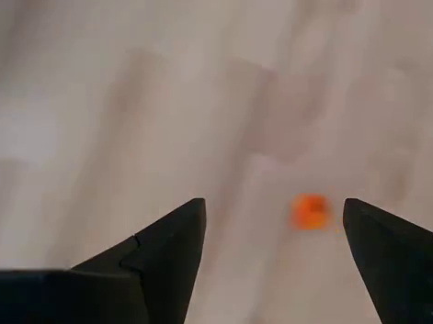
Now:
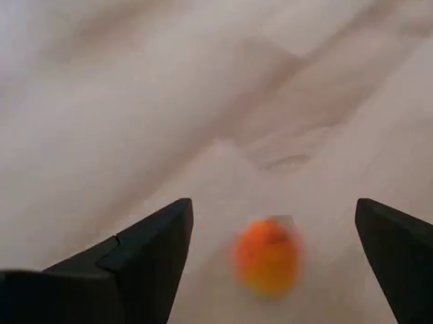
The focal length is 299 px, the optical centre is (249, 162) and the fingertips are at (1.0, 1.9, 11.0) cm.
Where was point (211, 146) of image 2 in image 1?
[252, 163]
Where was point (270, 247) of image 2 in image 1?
[313, 213]
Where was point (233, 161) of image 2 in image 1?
[271, 167]
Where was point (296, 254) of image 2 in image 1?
[327, 211]
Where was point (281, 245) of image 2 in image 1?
[319, 210]
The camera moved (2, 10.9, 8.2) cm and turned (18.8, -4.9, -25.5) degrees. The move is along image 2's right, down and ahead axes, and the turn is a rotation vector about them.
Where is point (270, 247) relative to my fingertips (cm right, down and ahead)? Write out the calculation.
Match in image 1: (313, 213)
Lens distortion: small
Without the rotation = (313, 213) rotated by (-18.8, 4.9, 25.5) degrees = (294, 357)
Disparity in y = 357 - 247 = 110 px
Pixels from centre = 357 - 162 = 195 px
Depth = (focal length * move down - pixels from centre * move ahead) / disparity = (299 * 10.9 - 195 * 8.2) / 110 = (3259.1 - 1599) / 110 = 1660.1 / 110 = 15.1 cm
Right of the camera = (x - centre x) * depth / focal length = (270 - 249) * 15.1 / 299 = 1.1 cm
Down from the camera = (y - centre y) * depth / focal length = (247 - 162) * 15.1 / 299 = 4.3 cm
Offset = (right, down, depth) - fingertips = (1.1, 4.3, 15.1) - (1.0, 1.9, 11.0) = (0.1, 2.4, 4.1) cm
If I closed now, would that point be between the fingertips? no
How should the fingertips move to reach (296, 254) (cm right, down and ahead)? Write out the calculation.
Match in image 1: (327, 211)
Lens distortion: small
Without the rotation = (327, 211) rotated by (-18.8, 4.9, 25.5) degrees = (310, 363)
Disparity in y = 363 - 254 = 109 px
Pixels from centre = 363 - 162 = 201 px
Depth = (focal length * move down - pixels from centre * move ahead) / disparity = (299 * 10.9 - 201 * 8.2) / 109 = (3259.1 - 1648.2) / 109 = 1610.9 / 109 = 14.8 cm
Right of the camera = (x - centre x) * depth / focal length = (296 - 249) * 14.8 / 299 = 2.3 cm
Down from the camera = (y - centre y) * depth / focal length = (254 - 162) * 14.8 / 299 = 4.6 cm
Offset = (right, down, depth) - fingertips = (2.3, 4.6, 14.8) - (1.0, 1.9, 11.0) = (1.3, 2.7, 3.8) cm
If I closed now, would that point be between the fingertips? no
